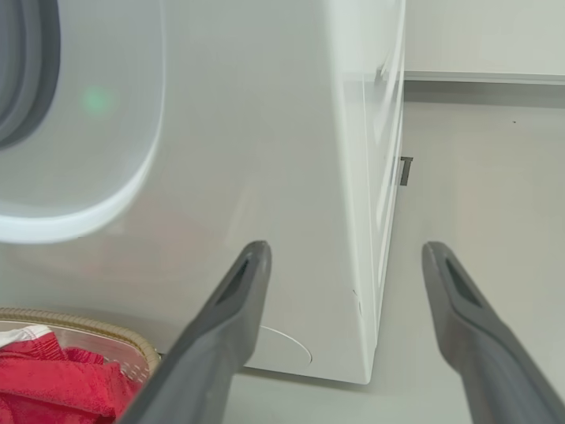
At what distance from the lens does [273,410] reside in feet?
1.333

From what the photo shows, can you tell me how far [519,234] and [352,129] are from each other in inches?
17.82

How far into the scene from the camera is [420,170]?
0.647m

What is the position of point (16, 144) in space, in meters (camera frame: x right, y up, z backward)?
(-0.175, 0.044, -0.274)

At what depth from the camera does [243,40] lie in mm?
155

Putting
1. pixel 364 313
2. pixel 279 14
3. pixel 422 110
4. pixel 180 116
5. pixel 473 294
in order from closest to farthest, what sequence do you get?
1. pixel 473 294
2. pixel 279 14
3. pixel 180 116
4. pixel 364 313
5. pixel 422 110

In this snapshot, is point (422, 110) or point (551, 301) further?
point (422, 110)

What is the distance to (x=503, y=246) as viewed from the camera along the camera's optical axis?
0.505 metres

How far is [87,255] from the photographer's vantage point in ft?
1.032

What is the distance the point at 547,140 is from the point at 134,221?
701mm

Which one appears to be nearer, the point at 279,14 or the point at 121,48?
the point at 279,14

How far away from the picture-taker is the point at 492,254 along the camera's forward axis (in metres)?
0.498

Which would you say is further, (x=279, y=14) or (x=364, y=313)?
(x=364, y=313)

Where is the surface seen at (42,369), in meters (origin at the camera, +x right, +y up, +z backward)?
(-0.163, -0.107, -0.279)

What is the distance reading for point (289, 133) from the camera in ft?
0.594

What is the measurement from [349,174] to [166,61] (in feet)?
0.319

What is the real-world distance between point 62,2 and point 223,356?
190 millimetres

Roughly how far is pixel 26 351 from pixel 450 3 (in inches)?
29.27

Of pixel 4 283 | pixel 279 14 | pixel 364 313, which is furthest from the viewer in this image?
pixel 4 283

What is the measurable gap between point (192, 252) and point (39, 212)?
0.140 m

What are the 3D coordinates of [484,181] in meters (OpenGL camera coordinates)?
(0.329, 0.051, -0.604)

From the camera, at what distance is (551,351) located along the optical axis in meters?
0.394

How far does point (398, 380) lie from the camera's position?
40.3 cm
